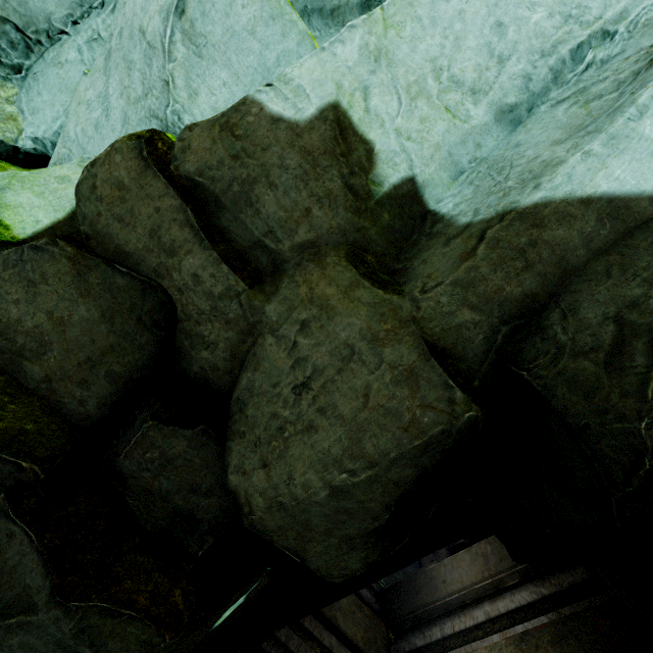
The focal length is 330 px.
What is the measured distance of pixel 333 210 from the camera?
197 centimetres

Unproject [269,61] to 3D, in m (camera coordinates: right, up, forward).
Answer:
(-0.50, 2.33, 2.87)

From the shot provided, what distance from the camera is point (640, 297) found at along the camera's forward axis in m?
1.31

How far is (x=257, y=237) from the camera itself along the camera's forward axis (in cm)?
205

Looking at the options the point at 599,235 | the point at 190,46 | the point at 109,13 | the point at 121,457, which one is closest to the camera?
the point at 599,235

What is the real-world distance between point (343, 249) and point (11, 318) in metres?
2.13

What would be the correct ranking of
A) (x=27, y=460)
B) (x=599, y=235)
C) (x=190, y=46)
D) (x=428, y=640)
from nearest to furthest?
(x=599, y=235) < (x=27, y=460) < (x=190, y=46) < (x=428, y=640)

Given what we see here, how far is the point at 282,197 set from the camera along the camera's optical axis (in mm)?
1988

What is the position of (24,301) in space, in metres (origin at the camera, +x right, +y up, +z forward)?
(-1.90, 0.16, 2.05)

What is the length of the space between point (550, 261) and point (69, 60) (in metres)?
5.73

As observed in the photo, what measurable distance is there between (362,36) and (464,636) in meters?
6.67

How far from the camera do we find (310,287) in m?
1.96

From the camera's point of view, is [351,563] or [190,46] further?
[190,46]

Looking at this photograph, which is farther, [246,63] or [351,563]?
[246,63]

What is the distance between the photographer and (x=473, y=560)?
500 cm

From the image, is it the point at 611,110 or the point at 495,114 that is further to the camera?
the point at 495,114

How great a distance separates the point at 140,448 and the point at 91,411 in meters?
0.39

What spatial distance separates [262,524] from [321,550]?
1.34ft

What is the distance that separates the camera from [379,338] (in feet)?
5.76

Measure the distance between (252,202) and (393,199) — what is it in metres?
0.87

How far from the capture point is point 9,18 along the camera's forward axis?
3.82 meters

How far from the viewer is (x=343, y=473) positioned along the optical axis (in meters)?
1.74

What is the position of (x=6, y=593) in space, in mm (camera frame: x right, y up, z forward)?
(-1833, -1529, 1871)
